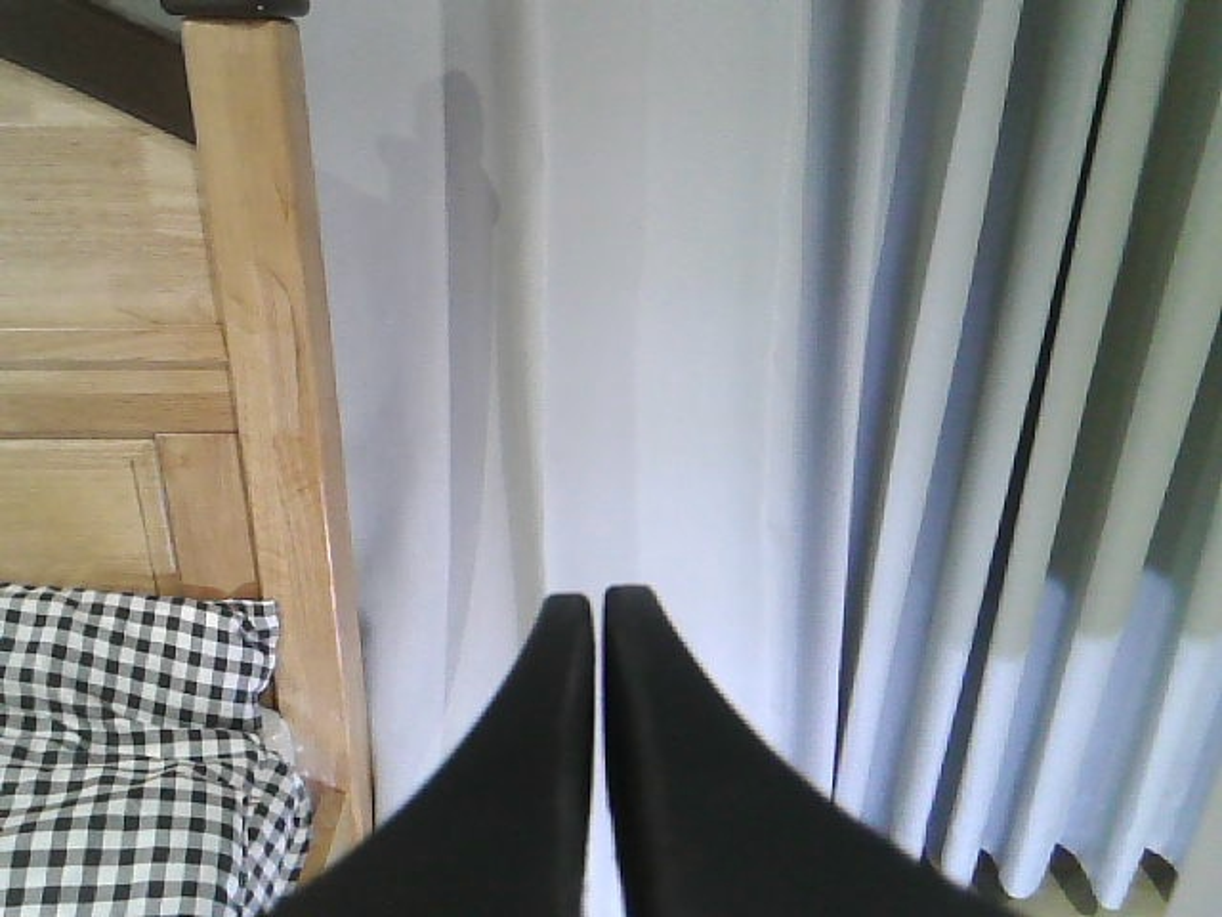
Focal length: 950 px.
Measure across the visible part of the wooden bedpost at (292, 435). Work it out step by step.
Real size ≈ 7.2 cm
Opposite edges: (242, 441), (339, 430)
Size in pixels = sqrt((339 - 242)^2 + (441 - 430)^2) = 98 px
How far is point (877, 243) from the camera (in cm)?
86.1
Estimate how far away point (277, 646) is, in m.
0.776
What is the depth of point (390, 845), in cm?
6.8
